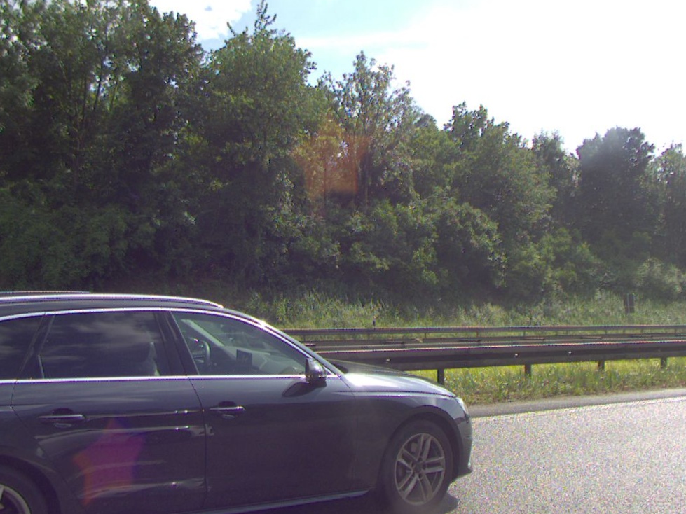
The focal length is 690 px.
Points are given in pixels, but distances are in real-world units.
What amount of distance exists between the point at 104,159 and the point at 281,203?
35.9ft

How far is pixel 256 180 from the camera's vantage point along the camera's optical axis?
38.8 metres

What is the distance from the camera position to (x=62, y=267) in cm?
3133

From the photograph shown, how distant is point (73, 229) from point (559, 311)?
34855mm

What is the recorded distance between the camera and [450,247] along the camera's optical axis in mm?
50752

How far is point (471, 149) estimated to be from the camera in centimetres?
6071

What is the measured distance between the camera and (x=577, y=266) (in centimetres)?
5822

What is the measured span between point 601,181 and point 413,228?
1130 inches

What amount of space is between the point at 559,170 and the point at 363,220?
95.1 ft

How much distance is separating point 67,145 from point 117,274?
8912 mm

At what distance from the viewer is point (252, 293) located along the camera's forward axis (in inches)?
1488

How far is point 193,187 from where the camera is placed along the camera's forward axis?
4445 centimetres

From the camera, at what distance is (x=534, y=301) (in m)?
51.3

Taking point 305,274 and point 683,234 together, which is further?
point 683,234

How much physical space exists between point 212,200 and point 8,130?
1400cm

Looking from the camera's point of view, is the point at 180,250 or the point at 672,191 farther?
the point at 672,191

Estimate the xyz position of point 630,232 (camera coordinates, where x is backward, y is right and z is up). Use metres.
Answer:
(-64.76, 24.96, 1.94)

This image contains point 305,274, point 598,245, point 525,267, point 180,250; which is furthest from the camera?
point 598,245

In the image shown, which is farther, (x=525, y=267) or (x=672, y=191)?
(x=672, y=191)

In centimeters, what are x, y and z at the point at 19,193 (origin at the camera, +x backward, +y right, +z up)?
(-3321, -1633, 312)

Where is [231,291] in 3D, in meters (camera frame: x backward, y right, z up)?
(-37.79, -6.24, -1.86)

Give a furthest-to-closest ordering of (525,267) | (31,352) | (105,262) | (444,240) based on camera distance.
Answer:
1. (525,267)
2. (444,240)
3. (105,262)
4. (31,352)

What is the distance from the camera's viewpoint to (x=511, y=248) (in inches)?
2116
